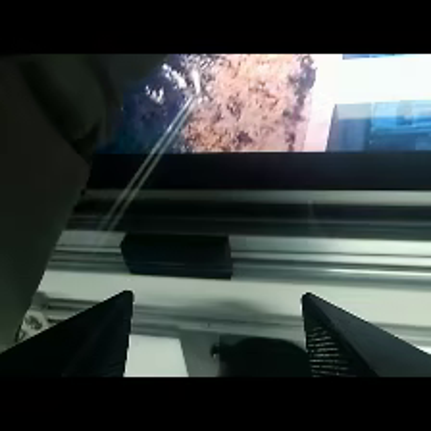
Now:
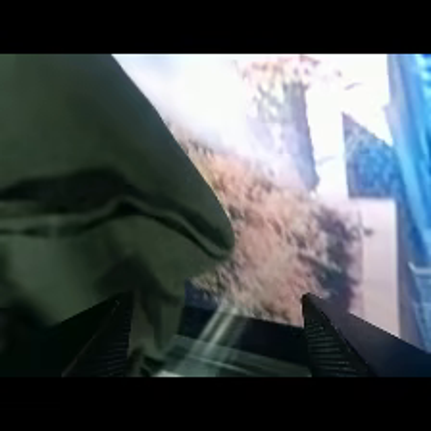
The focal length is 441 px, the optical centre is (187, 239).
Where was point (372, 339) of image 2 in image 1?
on the gripper
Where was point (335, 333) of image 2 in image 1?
on the gripper
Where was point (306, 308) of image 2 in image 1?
on the gripper
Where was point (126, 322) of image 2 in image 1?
on the gripper
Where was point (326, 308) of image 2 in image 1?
on the gripper
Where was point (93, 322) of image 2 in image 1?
on the gripper
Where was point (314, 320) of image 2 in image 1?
on the gripper
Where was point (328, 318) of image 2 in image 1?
on the gripper
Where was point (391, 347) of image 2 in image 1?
on the gripper
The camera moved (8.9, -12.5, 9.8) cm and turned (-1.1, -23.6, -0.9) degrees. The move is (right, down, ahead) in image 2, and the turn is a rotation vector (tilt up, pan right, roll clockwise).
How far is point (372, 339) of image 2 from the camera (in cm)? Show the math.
In image 1: it moves with the camera, so can't triangulate
Depth ≈ 11.9 cm
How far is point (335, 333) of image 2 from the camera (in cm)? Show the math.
In image 1: it moves with the camera, so can't triangulate
Depth ≈ 13.2 cm
